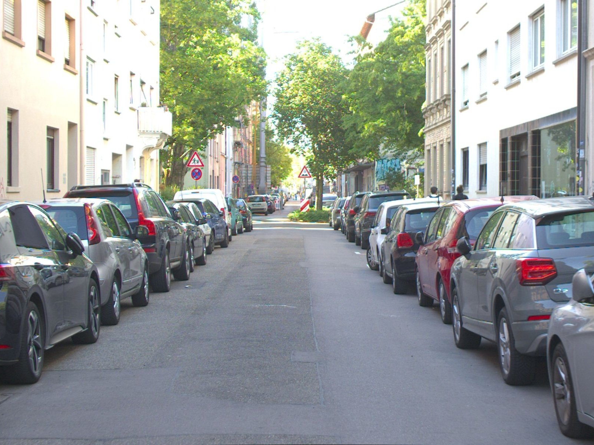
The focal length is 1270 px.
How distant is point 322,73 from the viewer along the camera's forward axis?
7361 cm

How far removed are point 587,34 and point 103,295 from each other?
50.1ft

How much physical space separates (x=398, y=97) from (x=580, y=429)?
53.5 m

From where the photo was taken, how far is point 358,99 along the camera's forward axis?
69433 millimetres

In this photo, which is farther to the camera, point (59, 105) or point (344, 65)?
point (344, 65)

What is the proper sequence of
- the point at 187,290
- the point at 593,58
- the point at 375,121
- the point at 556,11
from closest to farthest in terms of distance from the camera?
the point at 187,290
the point at 593,58
the point at 556,11
the point at 375,121

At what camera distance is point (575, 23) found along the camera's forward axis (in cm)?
2682

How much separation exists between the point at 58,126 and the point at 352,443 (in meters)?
25.8

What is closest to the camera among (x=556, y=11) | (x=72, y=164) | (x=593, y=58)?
(x=593, y=58)

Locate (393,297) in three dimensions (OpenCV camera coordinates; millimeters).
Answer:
(1486, 1143, 19587)

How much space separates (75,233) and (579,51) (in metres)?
16.5

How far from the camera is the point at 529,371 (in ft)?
33.4

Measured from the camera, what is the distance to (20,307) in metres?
10.1

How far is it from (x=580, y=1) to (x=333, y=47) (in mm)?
49556

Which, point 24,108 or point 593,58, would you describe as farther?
point 24,108

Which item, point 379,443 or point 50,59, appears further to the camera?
point 50,59

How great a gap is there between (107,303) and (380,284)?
9.12m

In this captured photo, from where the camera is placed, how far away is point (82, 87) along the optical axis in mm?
35939

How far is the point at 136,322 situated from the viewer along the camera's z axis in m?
15.4

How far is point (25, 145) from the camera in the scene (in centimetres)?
2957

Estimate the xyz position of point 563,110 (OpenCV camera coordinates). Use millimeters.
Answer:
(5743, -2395, 27331)

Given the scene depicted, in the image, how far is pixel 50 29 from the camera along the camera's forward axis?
31495mm

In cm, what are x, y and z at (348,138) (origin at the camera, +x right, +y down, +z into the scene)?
(296, -474, 7244)
